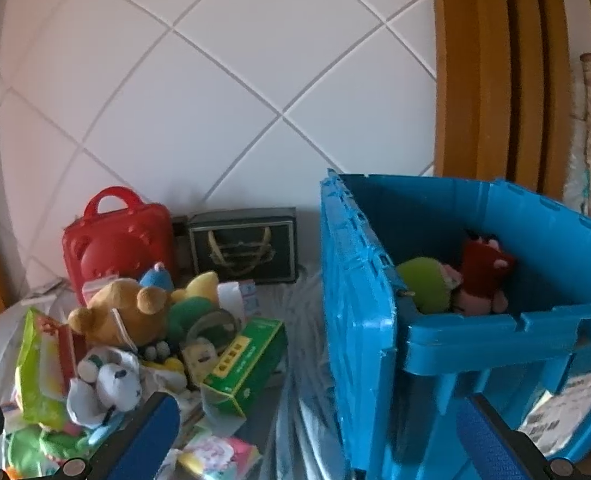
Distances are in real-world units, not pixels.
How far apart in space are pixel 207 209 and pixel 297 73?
44.6cm

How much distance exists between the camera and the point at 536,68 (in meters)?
0.715

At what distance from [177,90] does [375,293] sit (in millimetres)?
849

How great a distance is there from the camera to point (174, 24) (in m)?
0.744

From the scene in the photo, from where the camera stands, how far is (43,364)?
330mm

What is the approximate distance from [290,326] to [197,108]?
2.016 ft

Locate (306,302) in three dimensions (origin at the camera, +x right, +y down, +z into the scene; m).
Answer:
(0.025, 0.138, 0.734)

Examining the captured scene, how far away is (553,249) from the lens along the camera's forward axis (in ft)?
1.451

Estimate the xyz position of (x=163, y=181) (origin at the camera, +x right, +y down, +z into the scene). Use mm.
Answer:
(-365, -171, 882)

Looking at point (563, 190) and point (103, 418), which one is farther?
point (563, 190)

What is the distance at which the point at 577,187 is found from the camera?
2.745 feet

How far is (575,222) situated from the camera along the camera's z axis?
389 mm

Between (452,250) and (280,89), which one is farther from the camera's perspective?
(280,89)

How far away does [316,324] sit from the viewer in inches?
25.29

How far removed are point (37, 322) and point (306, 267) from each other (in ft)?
2.256

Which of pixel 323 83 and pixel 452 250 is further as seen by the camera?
pixel 323 83

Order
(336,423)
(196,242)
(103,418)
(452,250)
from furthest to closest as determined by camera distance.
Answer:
(196,242)
(452,250)
(336,423)
(103,418)

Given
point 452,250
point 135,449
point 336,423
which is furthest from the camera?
point 452,250

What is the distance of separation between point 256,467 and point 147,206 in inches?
25.24

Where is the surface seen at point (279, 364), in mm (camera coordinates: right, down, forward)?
(-27, 190, 493)

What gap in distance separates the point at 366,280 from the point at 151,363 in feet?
1.177

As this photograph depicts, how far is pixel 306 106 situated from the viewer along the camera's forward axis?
0.863m

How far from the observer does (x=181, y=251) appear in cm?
84.6
